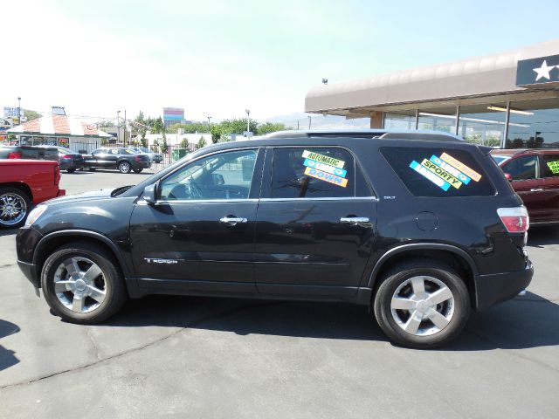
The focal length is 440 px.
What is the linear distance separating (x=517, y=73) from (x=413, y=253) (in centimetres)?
991

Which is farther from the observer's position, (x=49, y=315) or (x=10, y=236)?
(x=10, y=236)

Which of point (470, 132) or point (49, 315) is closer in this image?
point (49, 315)

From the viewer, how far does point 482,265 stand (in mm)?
3689

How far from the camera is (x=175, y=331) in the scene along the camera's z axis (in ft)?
13.5

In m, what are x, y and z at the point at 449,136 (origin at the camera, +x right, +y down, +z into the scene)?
(1.57, -0.67, 4.05)

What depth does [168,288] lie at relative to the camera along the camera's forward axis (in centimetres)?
409

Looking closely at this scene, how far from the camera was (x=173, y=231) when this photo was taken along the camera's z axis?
396cm

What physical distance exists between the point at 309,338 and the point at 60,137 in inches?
1957

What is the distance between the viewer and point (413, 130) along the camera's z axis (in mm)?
4188

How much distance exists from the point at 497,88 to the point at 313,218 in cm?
1064

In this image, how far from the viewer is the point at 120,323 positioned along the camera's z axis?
427 cm

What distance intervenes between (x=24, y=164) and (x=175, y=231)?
20.1 ft

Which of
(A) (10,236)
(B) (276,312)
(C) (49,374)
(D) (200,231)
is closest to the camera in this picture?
(C) (49,374)

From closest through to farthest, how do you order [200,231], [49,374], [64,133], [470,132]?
1. [49,374]
2. [200,231]
3. [470,132]
4. [64,133]

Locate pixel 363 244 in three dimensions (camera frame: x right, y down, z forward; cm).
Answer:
(72, 30, 373)

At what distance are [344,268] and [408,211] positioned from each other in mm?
724

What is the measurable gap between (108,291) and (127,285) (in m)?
0.17

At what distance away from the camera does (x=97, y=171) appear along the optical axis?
27312 mm

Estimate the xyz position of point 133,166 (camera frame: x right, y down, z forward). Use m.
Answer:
(-8.83, -2.61, 26.50)

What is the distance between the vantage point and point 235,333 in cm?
408

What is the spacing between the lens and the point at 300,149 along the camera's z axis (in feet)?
13.1

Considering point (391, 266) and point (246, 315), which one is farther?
point (246, 315)
